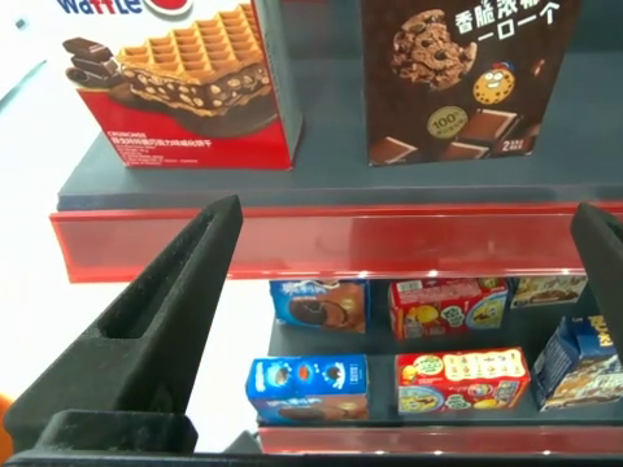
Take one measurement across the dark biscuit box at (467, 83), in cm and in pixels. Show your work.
Actual size ≈ 8.1 cm
Edge pixels: (365, 83), (554, 83)
Apparent size = 554 - 365 = 189 px
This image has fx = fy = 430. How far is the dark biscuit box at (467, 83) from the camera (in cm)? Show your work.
Depth = focal length * actual size / apparent size = 430 * 8.1 / 189 = 18.4 cm
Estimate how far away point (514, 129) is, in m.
0.199
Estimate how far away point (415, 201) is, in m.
0.209
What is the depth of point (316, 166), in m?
0.223
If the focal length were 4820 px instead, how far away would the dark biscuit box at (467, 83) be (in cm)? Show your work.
Depth = focal length * actual size / apparent size = 4820 * 8.1 / 189 = 206.6 cm
